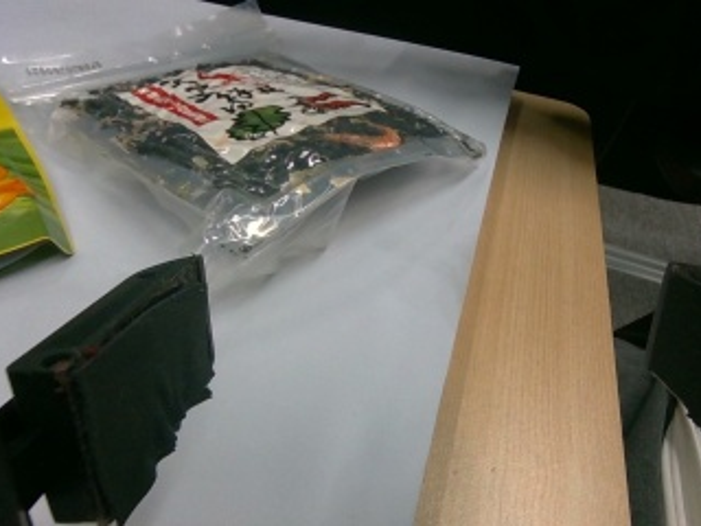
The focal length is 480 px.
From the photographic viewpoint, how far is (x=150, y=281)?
0.082 metres

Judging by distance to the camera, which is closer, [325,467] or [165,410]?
[165,410]

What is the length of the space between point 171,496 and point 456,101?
1.039 feet

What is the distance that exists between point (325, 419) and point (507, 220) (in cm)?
17.6

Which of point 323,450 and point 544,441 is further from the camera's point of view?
point 544,441

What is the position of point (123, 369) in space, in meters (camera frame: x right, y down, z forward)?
(-0.032, 0.015, 0.069)

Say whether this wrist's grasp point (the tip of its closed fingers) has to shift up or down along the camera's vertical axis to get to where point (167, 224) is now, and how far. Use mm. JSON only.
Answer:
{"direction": "up", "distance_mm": 24}

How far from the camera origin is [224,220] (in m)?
0.192

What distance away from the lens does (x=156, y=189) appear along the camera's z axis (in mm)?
216

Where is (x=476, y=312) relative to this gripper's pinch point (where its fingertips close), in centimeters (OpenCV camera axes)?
(4.2, 1.7, 11.2)

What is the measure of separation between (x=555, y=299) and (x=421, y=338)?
8.9 centimetres

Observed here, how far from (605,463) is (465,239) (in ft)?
0.376

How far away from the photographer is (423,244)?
0.229m

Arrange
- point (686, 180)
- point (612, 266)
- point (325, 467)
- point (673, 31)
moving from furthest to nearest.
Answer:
1. point (612, 266)
2. point (673, 31)
3. point (686, 180)
4. point (325, 467)

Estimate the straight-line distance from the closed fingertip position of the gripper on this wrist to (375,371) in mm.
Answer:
71

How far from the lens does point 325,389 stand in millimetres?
167

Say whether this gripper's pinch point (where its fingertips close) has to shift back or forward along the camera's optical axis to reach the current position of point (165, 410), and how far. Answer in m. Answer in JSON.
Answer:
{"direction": "back", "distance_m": 0.032}

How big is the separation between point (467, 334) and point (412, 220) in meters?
0.066

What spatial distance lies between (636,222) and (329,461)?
1.473 metres

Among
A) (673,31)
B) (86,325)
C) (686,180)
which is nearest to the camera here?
(86,325)

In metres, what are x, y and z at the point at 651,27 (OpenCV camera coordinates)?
(0.220, -0.172, 0.329)

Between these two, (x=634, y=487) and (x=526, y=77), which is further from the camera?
(x=526, y=77)

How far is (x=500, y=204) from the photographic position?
0.290 m

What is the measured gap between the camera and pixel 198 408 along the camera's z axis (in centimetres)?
15.8

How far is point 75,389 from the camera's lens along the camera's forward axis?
0.200 ft

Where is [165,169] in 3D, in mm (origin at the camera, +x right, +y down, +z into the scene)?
(-82, -42, 218)

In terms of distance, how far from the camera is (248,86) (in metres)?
0.282
